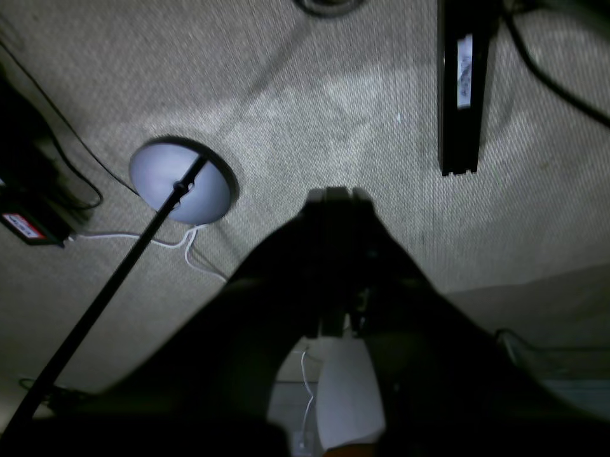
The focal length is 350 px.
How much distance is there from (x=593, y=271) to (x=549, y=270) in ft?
0.434

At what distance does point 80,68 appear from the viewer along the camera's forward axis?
803 millimetres

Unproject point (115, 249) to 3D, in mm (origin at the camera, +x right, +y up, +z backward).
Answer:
(-610, -68, -1184)

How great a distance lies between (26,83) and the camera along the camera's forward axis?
0.850m

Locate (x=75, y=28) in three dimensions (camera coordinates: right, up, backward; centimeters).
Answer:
(-46.1, 40.5, -74.4)

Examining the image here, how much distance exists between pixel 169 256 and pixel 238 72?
673 mm

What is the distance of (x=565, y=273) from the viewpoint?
0.995 meters

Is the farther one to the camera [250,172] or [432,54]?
[250,172]

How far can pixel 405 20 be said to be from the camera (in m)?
0.620

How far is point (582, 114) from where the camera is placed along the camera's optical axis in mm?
662

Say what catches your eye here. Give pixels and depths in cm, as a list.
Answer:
- black bar (462, 83): 67.2 cm

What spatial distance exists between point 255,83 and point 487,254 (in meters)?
0.800

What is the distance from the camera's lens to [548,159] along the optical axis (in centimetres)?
74.8

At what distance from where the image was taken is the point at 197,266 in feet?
3.978

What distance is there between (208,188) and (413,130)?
21.61 inches

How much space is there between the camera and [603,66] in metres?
0.594

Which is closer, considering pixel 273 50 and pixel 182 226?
pixel 273 50
